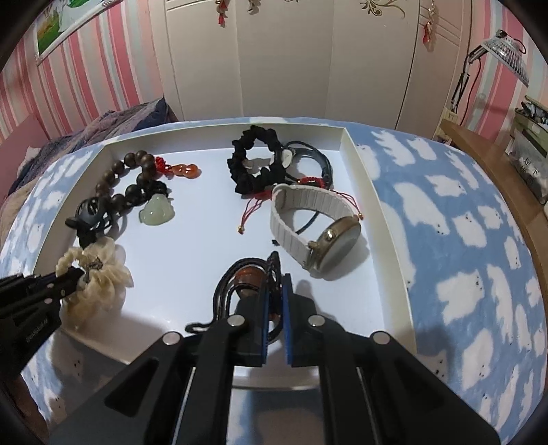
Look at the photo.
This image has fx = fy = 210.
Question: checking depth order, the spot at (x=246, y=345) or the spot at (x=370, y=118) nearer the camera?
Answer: spot at (x=246, y=345)

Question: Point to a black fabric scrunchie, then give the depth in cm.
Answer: (x=255, y=164), 22.7 centimeters

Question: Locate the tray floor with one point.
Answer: (x=206, y=223)

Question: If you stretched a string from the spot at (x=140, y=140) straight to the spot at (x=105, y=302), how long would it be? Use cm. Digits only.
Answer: 21.1

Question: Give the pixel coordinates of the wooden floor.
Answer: No wooden floor visible.

